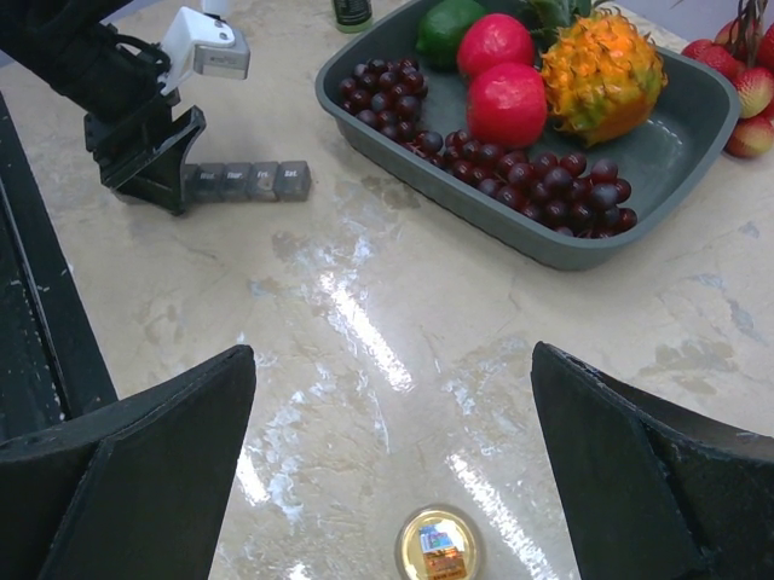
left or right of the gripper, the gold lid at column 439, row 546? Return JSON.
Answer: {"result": "right"}
